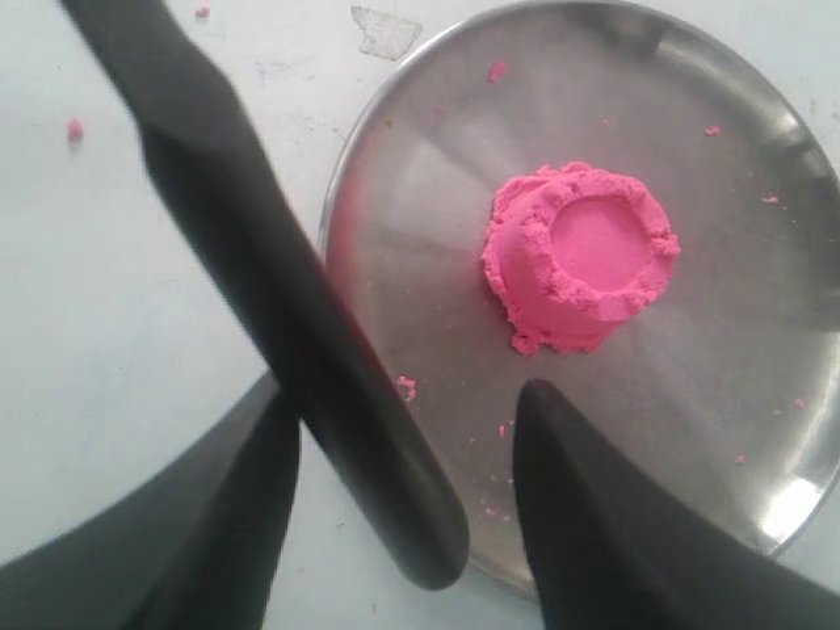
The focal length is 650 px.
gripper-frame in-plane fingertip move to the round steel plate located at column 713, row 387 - Right by 12.4 cm, then down by 6.3 cm
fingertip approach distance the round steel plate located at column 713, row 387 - 13.5 cm
